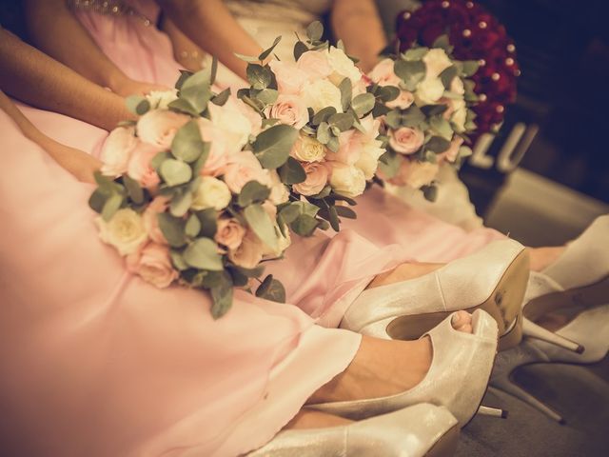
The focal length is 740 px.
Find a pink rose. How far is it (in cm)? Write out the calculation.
Pixel: (153, 265)
Edges: (129, 254), (177, 278)
Size in pixels = √((177 - 129)² + (278 - 254)²) = 54 px
True size ≈ 5.2 cm
Depth = focal length · true size / size in pixels = 740 · 5.2 / 54 = 71.3 cm
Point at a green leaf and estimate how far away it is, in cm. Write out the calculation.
Pixel: (275, 145)
Edges: (260, 162), (292, 127)
Size in pixels = √((292 - 260)² + (162 - 127)²) = 47 px
True size ≈ 4.9 cm
Depth = focal length · true size / size in pixels = 740 · 4.9 / 47 = 77.1 cm
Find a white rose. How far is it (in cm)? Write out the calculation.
Pixel: (123, 230)
Edges: (95, 222), (147, 238)
Size in pixels = √((147 - 95)² + (238 - 222)²) = 54 px
True size ≈ 5.2 cm
Depth = focal length · true size / size in pixels = 740 · 5.2 / 54 = 71.3 cm
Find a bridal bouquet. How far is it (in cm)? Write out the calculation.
Pixel: (192, 193)
Edges: (154, 94), (230, 304)
Size in pixels = √((230 - 154)² + (304 - 94)²) = 223 px
True size ≈ 21.6 cm
Depth = focal length · true size / size in pixels = 740 · 21.6 / 223 = 71.7 cm
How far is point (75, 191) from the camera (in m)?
0.756
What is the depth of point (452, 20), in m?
1.212
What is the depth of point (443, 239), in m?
1.137
